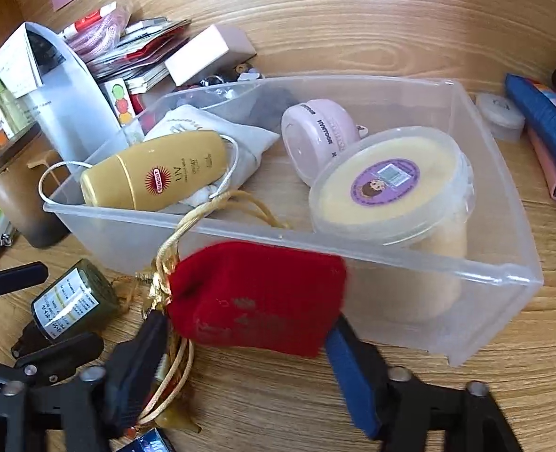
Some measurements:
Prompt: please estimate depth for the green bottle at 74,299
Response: The camera sees the green bottle at 74,299 at a depth of 13.7cm.

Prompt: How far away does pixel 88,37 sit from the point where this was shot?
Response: Along the camera's viewing axis, pixel 88,37 is 21.7cm out.

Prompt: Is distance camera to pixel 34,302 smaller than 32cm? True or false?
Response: True

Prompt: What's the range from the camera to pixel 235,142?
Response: Pixel 235,142 sits 21.1cm from the camera.

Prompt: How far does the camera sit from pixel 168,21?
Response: Looking through the camera, pixel 168,21 is about 27.7cm away.

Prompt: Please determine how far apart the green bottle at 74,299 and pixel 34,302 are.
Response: The vector from the green bottle at 74,299 to pixel 34,302 has a length of 3.5cm.

